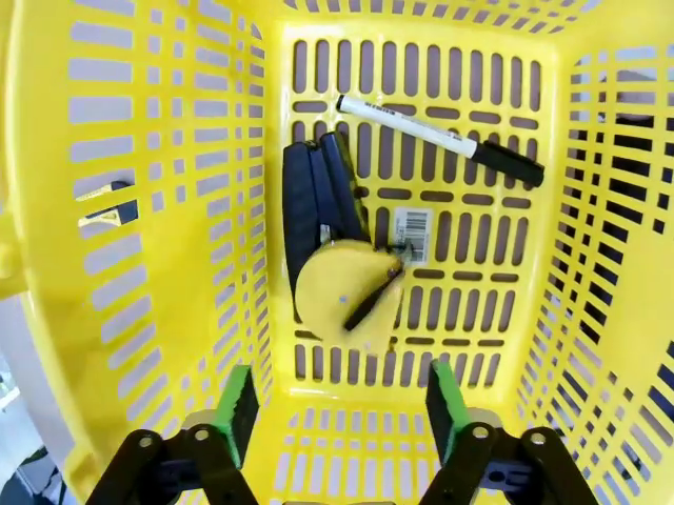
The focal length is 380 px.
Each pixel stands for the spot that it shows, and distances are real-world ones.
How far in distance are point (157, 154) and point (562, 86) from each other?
0.775 feet

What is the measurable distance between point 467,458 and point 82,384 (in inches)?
4.52

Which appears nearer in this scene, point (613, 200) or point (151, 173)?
point (151, 173)

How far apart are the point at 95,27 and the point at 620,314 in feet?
0.825

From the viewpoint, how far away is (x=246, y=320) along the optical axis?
0.229m

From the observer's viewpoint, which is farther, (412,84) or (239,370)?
(412,84)

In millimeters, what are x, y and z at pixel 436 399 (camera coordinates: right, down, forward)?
(34, 47, 123)

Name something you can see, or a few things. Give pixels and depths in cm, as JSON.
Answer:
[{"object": "yellow basket", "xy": [159, 210], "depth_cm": 13.4}, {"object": "rounded yellow tape measure", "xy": [345, 297], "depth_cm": 21.1}, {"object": "black cap", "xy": [510, 164], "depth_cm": 21.4}, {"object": "black stapler", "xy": [314, 201], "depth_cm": 21.8}]

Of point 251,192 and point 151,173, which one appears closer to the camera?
point 151,173

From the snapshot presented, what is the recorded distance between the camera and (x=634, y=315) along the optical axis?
0.147m

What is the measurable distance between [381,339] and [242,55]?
7.21 inches

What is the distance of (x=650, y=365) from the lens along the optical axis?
0.132m

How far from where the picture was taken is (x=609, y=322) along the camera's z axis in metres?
0.168

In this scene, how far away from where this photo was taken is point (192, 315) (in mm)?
165

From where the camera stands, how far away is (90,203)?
0.098m

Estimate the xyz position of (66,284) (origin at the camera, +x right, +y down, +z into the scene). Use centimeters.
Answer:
(-7.9, 0.7, 9.2)

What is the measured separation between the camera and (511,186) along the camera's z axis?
0.761ft

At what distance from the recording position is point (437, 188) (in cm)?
23.6
